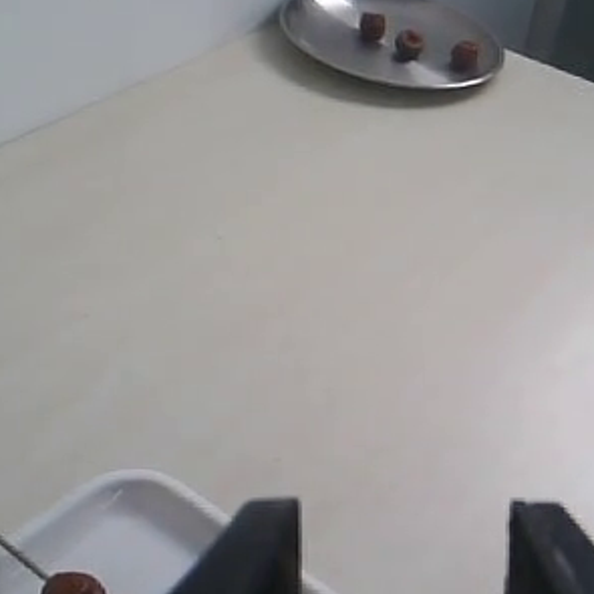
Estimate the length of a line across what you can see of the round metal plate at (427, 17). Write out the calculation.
Actual size ≈ 21.0 cm
Edges: (278, 7), (499, 68)
Apparent size = √((499 - 278)² + (68 - 7)²) = 229 px
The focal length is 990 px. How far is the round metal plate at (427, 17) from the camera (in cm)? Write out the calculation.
Distance = focal length · actual size / apparent size = 990 · 21.0 / 229 = 90.8 cm
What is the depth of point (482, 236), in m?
0.668
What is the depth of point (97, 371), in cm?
51.5
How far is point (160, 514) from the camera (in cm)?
44.6
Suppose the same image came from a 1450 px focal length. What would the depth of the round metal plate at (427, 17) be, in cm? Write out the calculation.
Distance = focal length · actual size / apparent size = 1450 · 21.0 / 229 = 133.0 cm
